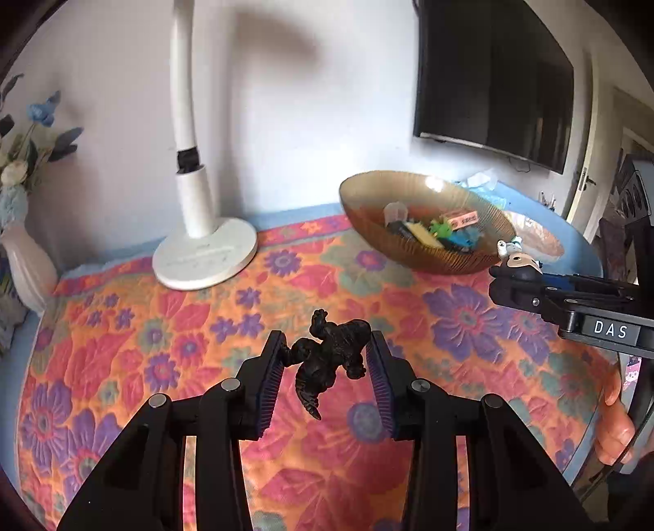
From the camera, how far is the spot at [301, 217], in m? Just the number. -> 0.410
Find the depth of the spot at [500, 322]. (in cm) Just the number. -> 23.9
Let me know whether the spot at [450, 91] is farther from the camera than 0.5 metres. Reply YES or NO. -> NO
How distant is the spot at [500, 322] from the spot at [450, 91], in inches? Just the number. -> 15.2
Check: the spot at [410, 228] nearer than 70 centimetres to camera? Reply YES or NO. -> YES
